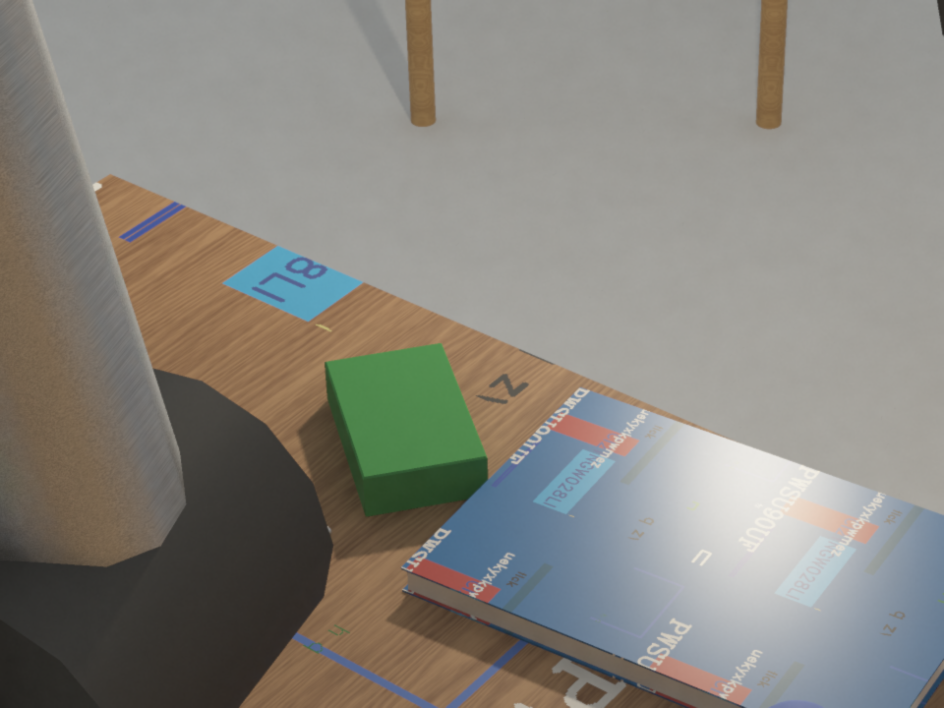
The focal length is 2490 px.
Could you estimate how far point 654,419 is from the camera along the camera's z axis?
1.12 m

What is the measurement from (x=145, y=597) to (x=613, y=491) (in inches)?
15.23

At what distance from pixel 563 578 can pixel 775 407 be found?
1.30 metres

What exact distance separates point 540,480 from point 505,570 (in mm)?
62

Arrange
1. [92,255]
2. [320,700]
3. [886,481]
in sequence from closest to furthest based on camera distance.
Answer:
[92,255]
[320,700]
[886,481]

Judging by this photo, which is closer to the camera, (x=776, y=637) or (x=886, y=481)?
(x=776, y=637)

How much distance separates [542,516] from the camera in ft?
3.49

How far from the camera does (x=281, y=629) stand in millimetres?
780

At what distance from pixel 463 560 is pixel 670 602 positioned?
8.9 centimetres

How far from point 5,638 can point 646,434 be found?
1.513 feet

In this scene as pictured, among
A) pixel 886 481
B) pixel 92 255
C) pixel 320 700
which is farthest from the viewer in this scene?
pixel 886 481

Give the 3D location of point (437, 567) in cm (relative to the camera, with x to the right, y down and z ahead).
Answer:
(-1.5, 8.9, 103.7)

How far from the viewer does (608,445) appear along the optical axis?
110.1 centimetres

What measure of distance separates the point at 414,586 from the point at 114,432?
13.76 inches

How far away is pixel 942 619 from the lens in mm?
1003

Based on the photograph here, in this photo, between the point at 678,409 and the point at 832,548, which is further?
the point at 678,409

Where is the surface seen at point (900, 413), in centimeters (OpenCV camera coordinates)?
(39.6, 5.5, 229.8)

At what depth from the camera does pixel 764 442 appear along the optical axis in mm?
2268

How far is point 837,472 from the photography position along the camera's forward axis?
87.80 inches

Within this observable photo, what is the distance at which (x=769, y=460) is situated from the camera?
3.574 ft

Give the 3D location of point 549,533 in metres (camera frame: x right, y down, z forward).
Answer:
(0.033, 0.076, 1.053)

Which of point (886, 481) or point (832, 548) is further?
point (886, 481)

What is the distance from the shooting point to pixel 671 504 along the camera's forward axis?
3.499 feet
